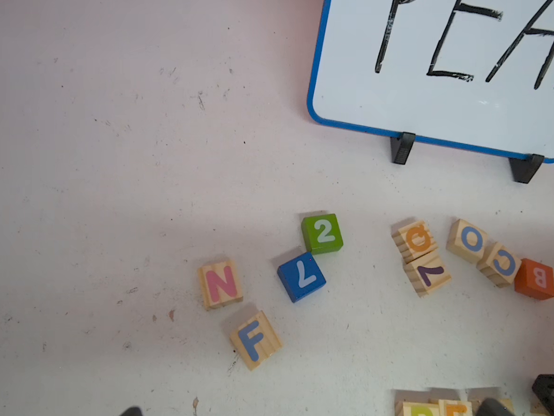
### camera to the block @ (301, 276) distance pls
25.5 cm.

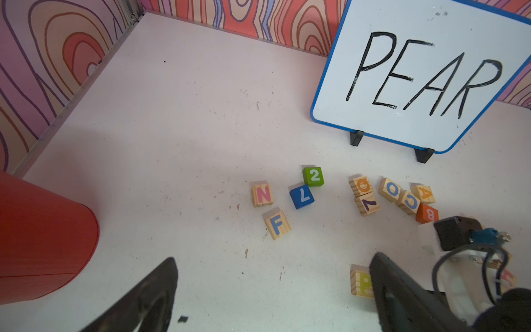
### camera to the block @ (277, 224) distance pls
27.3 cm.

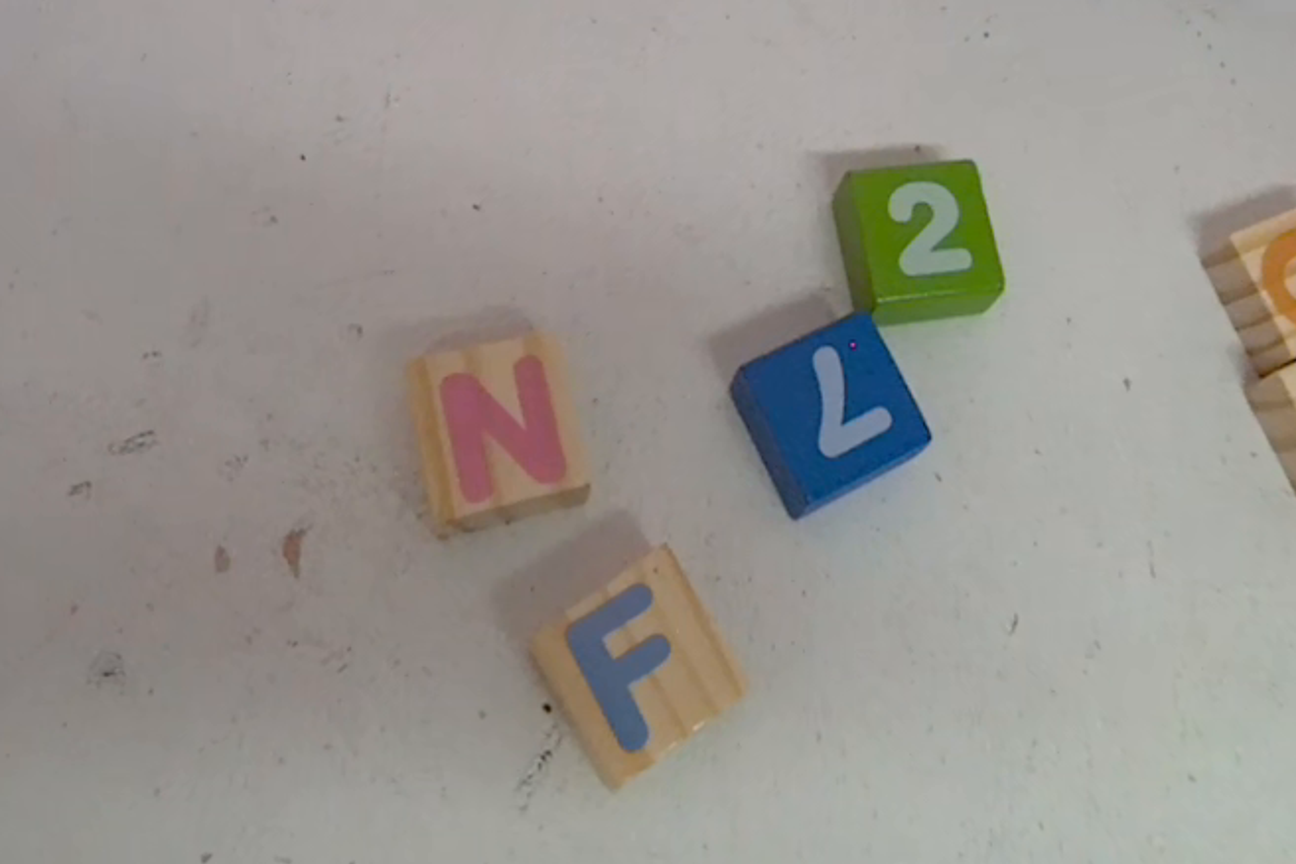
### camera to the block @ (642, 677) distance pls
23.5 cm.

